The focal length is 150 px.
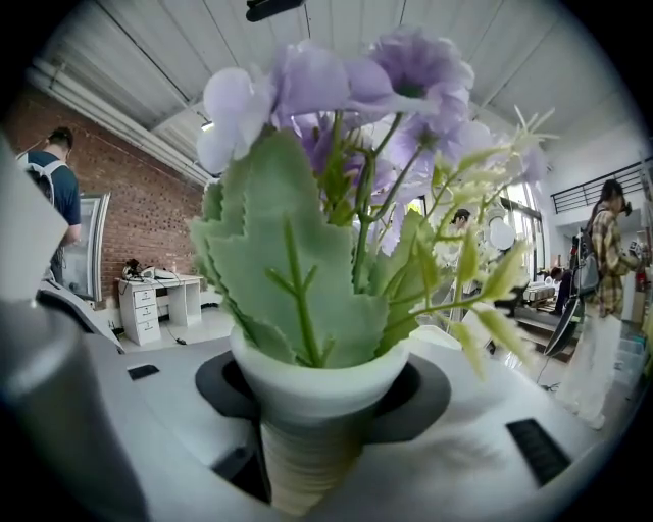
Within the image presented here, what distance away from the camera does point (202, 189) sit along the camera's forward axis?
249.5 cm

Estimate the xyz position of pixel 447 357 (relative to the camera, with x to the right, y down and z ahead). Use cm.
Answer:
(23.5, 19.3, 22.0)

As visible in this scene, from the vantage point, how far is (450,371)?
21.6 cm

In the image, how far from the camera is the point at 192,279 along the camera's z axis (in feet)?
6.46

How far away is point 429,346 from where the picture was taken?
252mm

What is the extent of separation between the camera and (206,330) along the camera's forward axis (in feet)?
5.89

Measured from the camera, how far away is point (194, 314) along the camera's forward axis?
6.554 ft

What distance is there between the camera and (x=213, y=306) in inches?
111.71

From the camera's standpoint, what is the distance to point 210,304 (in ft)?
9.23
